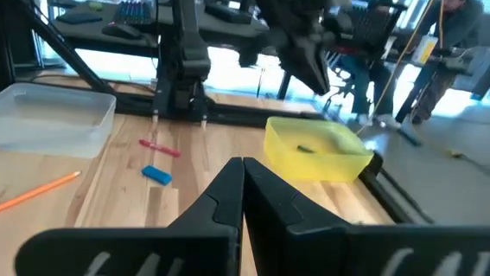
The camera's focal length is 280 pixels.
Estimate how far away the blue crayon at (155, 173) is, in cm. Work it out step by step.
Real size: about 5.0 cm
Endpoints: (143, 168), (170, 181)
Size in pixels = sqrt((170 - 143)^2 + (181 - 168)^2) = 30 px
Depth = focal length * real size / size in pixels = 280 * 5.0 / 30 = 46.7 cm
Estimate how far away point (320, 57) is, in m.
0.382
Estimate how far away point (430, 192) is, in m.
2.142
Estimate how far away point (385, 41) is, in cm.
218.2
